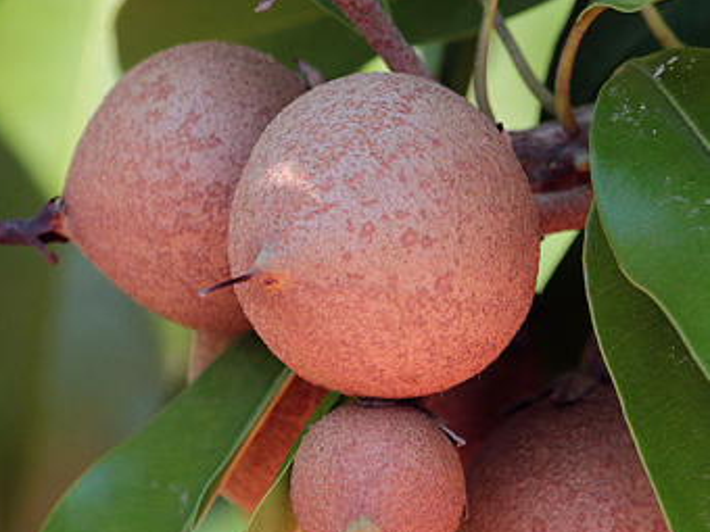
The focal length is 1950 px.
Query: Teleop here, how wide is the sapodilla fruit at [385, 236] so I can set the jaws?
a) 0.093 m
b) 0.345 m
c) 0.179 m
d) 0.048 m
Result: d
